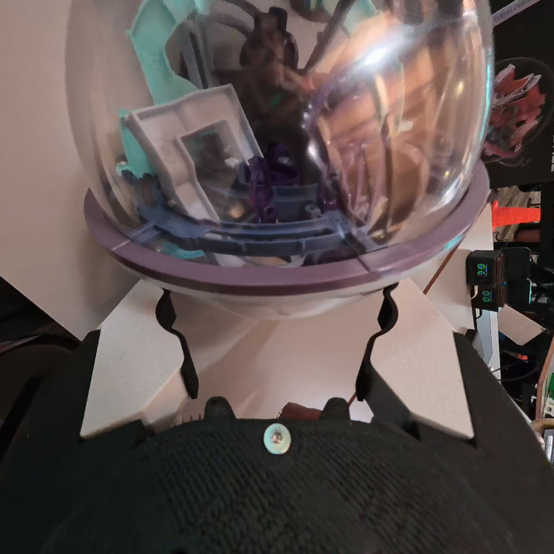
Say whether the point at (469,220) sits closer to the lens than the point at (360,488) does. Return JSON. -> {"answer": false}
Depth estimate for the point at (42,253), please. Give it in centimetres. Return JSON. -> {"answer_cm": 13.0}
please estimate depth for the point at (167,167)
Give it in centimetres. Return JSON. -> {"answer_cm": 7.0}
